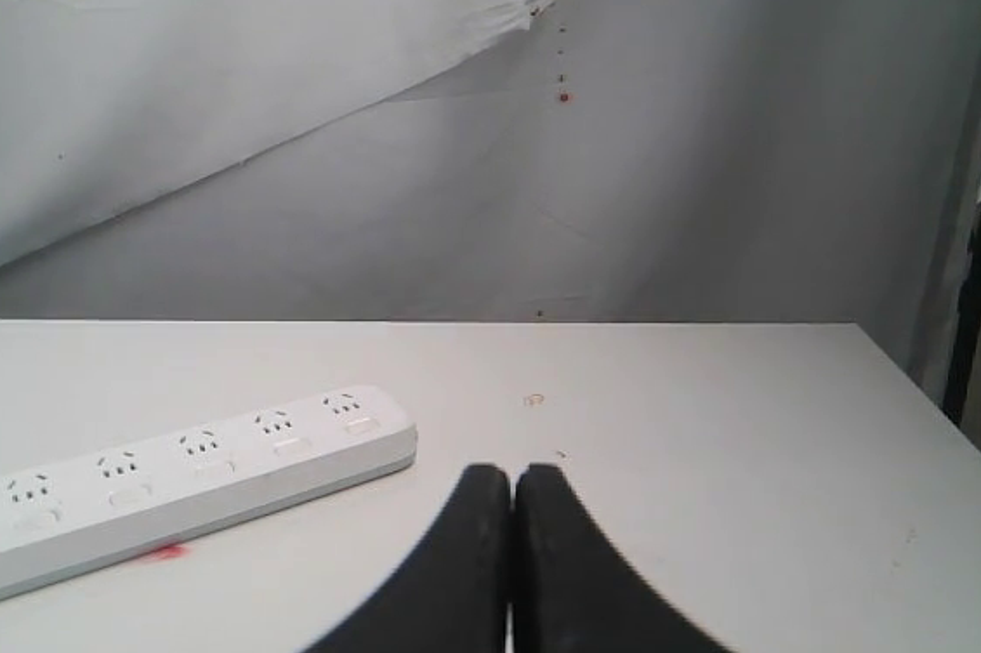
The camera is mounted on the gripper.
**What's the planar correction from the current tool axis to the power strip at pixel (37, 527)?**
21.5 centimetres left and 15.3 centimetres down

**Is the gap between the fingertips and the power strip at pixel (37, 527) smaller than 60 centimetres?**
yep

